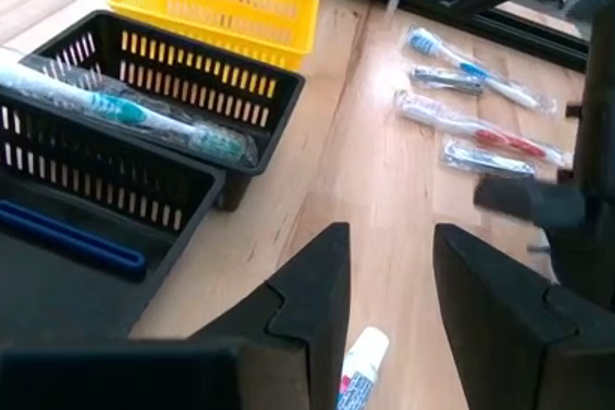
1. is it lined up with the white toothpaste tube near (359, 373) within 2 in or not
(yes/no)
No
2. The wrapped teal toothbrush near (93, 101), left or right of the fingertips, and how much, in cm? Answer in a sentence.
The off-center distance of the wrapped teal toothbrush near (93, 101) from the gripper centerline is 16.1 cm left.
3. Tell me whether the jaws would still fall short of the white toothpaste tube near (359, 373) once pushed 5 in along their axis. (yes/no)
No
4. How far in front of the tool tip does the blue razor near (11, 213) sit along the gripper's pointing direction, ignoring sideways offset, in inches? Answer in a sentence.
Projected onto the approach axis, the distance from the fingertips to the blue razor near (11, 213) comes to 5.3 in.
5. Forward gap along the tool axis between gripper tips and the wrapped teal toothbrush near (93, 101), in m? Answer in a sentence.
The along-axis distance from the fingertips to the wrapped teal toothbrush near (93, 101) works out to 0.180 m.
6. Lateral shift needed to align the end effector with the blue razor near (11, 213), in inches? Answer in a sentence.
To line the gripper up with the blue razor near (11, 213), it needs to move 7.6 in left.
